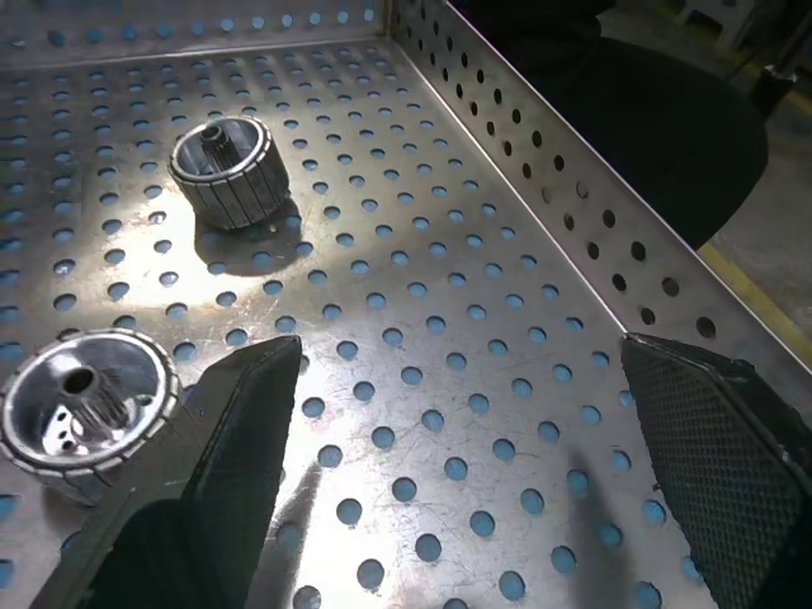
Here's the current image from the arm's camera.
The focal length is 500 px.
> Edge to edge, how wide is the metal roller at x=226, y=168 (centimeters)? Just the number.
3.7
